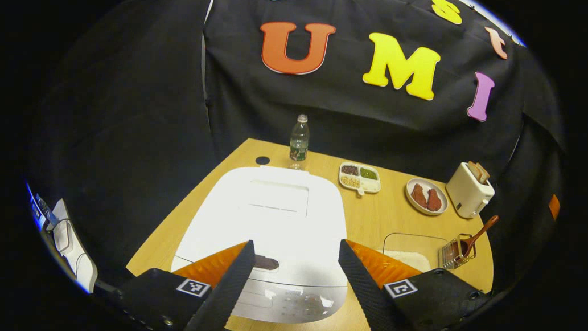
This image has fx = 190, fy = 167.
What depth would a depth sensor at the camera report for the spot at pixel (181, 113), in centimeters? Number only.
69.0
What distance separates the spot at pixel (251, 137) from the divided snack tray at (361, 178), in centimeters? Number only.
57.1
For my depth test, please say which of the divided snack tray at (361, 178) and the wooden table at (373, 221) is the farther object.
divided snack tray
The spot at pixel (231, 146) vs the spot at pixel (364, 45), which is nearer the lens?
spot at pixel (364, 45)
